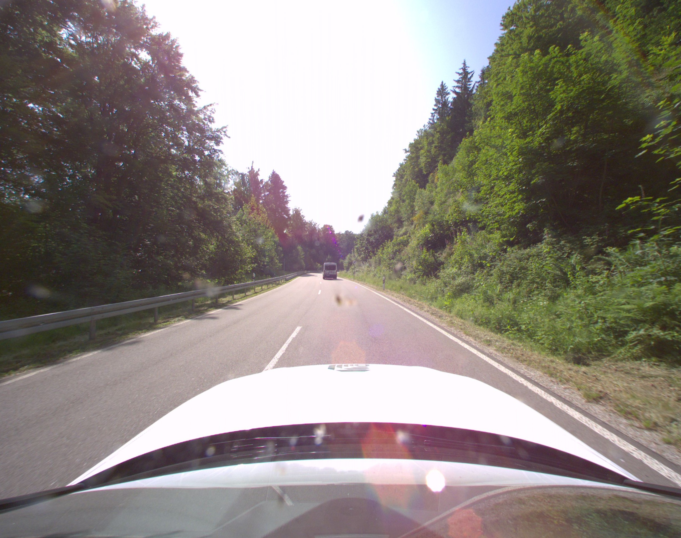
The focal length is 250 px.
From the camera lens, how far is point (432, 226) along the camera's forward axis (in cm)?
2220

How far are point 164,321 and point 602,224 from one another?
47.6 ft

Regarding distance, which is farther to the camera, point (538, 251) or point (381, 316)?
point (538, 251)

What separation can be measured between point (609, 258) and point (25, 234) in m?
19.7

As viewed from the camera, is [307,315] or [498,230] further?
[498,230]

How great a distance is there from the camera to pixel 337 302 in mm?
11662

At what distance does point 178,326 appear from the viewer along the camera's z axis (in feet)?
24.0

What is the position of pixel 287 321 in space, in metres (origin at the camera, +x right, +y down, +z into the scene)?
(-1.71, 1.60, 7.61)

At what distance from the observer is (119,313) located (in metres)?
6.47

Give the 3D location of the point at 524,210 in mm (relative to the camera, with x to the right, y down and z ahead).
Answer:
(7431, -2358, 10584)

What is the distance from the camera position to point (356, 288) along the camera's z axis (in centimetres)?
2014

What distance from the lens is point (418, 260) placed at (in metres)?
18.8

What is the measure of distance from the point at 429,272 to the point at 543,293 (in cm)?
1152

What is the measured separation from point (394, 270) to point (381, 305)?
16.6 meters

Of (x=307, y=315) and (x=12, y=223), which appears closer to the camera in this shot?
(x=307, y=315)

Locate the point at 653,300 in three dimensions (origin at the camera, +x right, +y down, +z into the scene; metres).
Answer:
(5.55, 0.58, 4.59)

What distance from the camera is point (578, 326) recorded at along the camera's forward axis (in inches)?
214

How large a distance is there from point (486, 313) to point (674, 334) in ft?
13.2

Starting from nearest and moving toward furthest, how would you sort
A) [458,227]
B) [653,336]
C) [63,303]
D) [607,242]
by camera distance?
[653,336], [607,242], [63,303], [458,227]

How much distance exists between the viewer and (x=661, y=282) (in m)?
4.84

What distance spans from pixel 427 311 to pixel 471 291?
342 centimetres

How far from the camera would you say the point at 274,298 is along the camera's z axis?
14075mm

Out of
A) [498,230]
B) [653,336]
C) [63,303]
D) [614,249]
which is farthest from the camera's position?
[498,230]
